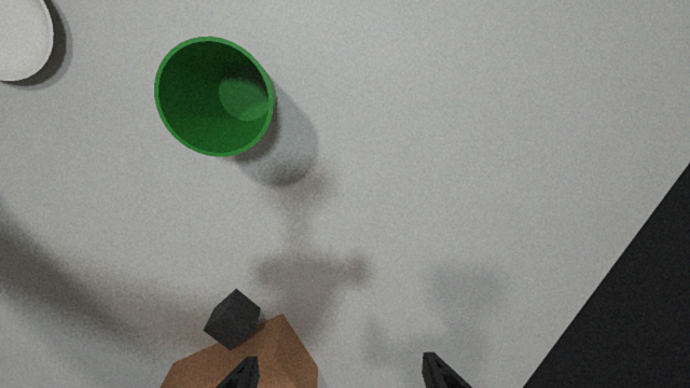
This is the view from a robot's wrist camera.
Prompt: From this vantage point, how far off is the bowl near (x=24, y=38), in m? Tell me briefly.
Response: 0.324 meters from the camera.

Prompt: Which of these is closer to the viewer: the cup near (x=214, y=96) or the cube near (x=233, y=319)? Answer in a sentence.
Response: The cup is the nearer one.

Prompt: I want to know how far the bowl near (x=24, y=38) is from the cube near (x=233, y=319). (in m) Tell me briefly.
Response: About 0.337 meters, straight-line.

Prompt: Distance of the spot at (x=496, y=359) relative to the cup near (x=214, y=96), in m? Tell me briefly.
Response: About 0.477 meters.

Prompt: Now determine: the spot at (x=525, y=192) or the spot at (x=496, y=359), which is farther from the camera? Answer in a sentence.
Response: I'd go with the spot at (x=496, y=359).

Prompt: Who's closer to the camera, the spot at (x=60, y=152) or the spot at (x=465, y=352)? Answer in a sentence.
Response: The spot at (x=60, y=152) is the nearer one.

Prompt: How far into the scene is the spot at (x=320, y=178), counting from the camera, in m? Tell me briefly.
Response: Depth: 0.384 meters.

